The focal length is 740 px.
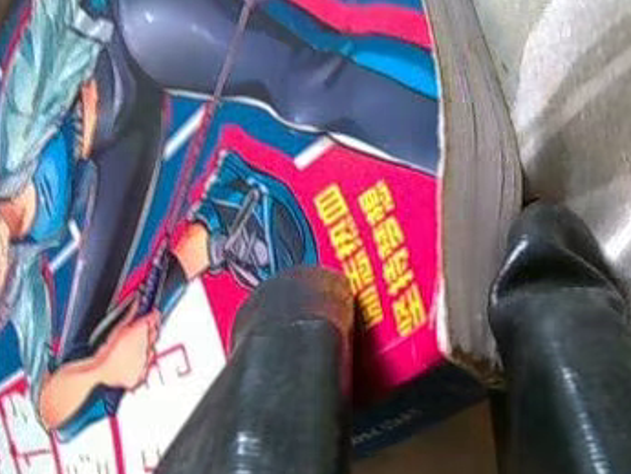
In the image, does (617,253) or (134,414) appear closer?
(617,253)

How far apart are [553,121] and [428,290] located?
2.8cm

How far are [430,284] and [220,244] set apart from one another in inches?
2.17

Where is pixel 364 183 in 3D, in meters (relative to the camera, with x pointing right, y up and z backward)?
(0.007, 0.008, -0.110)

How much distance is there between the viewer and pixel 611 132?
0.090 meters

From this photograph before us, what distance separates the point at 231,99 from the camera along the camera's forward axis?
5.66 inches

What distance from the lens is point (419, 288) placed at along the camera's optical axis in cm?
9.6

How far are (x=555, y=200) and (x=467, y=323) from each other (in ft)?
0.077

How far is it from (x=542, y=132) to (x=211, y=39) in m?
0.079

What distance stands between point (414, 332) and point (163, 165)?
8.5cm

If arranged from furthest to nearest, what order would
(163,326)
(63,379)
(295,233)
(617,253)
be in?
(63,379)
(163,326)
(295,233)
(617,253)

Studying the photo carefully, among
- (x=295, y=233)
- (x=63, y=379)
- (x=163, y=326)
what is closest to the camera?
(x=295, y=233)

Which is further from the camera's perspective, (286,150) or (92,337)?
(92,337)

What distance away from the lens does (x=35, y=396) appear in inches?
7.87

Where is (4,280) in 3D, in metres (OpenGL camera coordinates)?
(-0.090, -0.013, -0.226)

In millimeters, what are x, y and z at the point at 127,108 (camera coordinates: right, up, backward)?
(-43, 29, -177)

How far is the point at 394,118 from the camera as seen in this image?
0.358 feet

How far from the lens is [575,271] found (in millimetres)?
89

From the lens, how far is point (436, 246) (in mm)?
96

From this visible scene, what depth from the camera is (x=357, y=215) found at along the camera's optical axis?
0.110 meters

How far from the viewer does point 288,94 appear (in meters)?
0.129

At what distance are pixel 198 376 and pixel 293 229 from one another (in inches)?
1.43

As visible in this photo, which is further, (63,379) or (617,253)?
(63,379)
